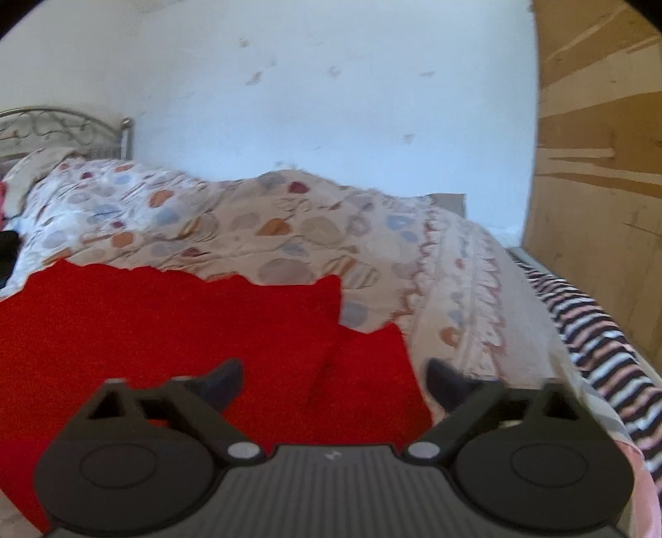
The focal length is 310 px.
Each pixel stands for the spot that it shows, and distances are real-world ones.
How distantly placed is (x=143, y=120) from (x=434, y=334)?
2.061m

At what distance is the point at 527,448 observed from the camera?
0.049 metres

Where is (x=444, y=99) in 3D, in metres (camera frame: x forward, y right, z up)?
(1.125, 0.494, 0.847)

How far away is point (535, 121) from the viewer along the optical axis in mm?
1043

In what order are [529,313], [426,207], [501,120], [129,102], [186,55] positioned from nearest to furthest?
[529,313]
[426,207]
[501,120]
[186,55]
[129,102]

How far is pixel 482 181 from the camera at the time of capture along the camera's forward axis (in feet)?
3.989

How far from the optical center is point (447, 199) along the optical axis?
107.3cm

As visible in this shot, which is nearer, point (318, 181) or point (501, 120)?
point (318, 181)

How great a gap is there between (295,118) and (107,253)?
46.01 inches

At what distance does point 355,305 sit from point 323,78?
51.94 inches

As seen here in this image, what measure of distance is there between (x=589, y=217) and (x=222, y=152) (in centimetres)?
164.1

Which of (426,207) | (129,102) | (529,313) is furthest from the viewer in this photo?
(129,102)

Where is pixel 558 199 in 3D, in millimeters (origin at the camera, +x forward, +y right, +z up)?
(901, 846, 337)

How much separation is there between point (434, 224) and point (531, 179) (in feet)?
3.295

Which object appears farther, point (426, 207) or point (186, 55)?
point (186, 55)

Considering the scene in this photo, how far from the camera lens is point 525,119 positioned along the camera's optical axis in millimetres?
1054

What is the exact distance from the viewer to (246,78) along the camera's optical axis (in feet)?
4.136

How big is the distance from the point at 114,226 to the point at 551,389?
723mm

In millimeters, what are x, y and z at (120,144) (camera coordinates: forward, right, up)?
(1445, -1370, 917)

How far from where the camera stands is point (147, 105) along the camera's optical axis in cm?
140.1

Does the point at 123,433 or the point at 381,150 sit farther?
the point at 381,150

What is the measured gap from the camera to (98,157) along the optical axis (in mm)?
1292

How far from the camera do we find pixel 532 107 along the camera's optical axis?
1.021 metres
